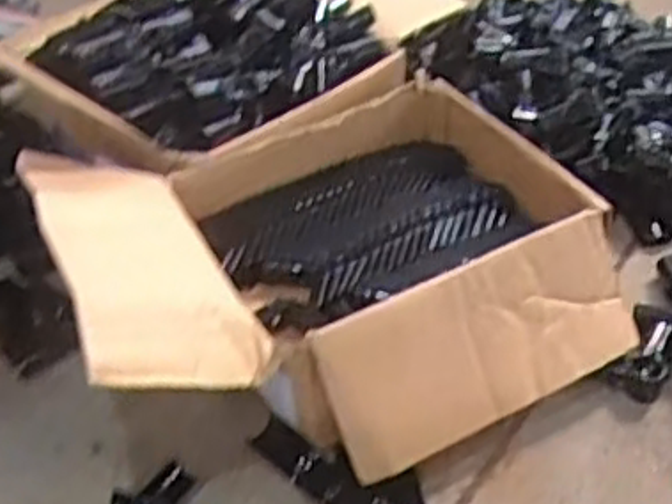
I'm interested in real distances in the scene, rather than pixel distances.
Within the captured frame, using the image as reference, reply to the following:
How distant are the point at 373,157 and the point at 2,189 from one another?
38.2cm

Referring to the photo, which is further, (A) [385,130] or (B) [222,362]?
(A) [385,130]

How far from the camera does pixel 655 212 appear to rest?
109.3 centimetres

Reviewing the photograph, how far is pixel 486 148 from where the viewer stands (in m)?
1.083

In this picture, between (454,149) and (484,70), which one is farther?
(484,70)

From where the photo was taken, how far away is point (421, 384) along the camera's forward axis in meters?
0.822

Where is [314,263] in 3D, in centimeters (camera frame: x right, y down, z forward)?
(-2.0, 1.1, 98.5)

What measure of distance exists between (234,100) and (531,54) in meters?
0.392

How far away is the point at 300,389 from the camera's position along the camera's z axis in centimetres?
83.8

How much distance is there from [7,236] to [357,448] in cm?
47.1

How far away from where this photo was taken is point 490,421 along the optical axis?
0.855m

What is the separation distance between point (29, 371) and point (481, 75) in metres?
0.627

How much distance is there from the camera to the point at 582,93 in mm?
1194

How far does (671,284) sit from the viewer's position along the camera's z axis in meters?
1.012

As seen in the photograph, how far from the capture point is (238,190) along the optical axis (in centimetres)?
107.2

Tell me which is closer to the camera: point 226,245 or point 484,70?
point 226,245

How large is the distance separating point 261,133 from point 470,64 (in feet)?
1.133

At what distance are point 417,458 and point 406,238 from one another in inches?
9.79

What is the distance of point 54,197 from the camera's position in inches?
34.40

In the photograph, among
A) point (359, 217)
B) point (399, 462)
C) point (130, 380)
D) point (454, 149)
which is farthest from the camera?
point (454, 149)

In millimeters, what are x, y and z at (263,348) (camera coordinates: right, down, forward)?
(-58, 78, 830)

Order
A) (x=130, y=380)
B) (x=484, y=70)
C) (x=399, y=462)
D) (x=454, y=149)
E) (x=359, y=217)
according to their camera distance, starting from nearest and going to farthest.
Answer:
(x=130, y=380) < (x=399, y=462) < (x=359, y=217) < (x=454, y=149) < (x=484, y=70)

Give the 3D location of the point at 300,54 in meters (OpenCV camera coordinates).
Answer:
(-0.039, -0.219, 1.138)
